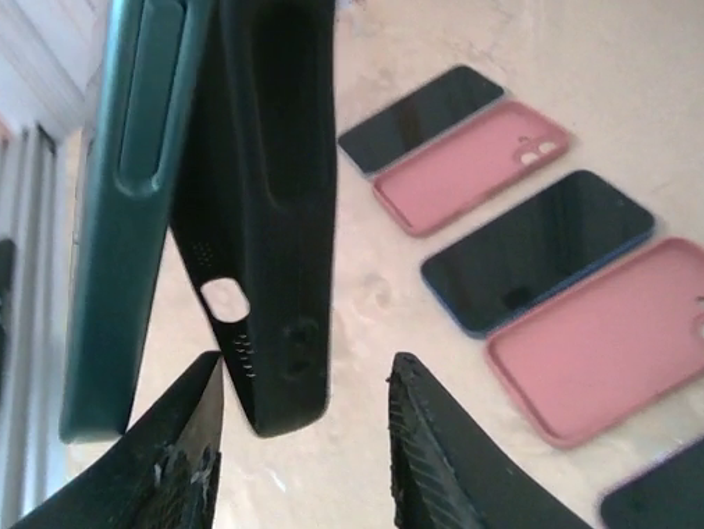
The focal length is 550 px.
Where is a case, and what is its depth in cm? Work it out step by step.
Pixel: (664, 315)
Opposite edges: (593, 277), (661, 394)
Apparent size = √((661 − 593)² + (394 − 277)²) = 135 px
Actual size ≈ 7.6 cm
Distance from the camera = focal length × actual size ÷ apparent size = 550 × 7.6 ÷ 135 = 31.0 cm
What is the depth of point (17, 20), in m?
0.643
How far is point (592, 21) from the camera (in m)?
0.524
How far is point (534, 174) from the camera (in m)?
0.421
